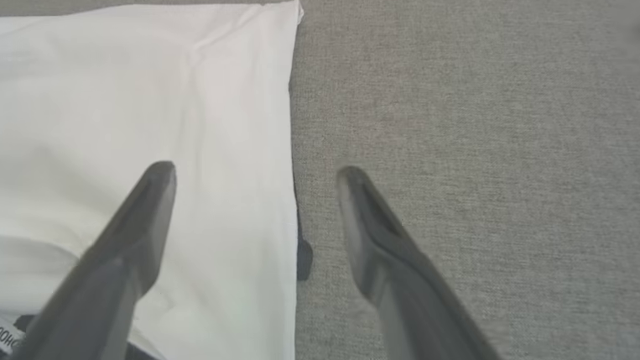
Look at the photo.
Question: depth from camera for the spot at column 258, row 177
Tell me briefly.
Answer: Maybe 18.0cm.

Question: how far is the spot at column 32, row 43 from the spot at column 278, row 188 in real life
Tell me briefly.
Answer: Somewhere around 16.9cm.

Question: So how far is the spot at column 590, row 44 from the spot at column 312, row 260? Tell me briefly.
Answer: Close to 19.5cm.

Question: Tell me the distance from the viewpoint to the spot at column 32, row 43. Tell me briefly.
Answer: 20.4cm from the camera.

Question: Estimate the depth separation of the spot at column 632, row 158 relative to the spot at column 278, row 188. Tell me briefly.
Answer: It's 3.1cm deeper.

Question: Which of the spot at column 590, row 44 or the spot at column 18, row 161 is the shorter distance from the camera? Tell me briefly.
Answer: It looks like the spot at column 18, row 161 is nearer.

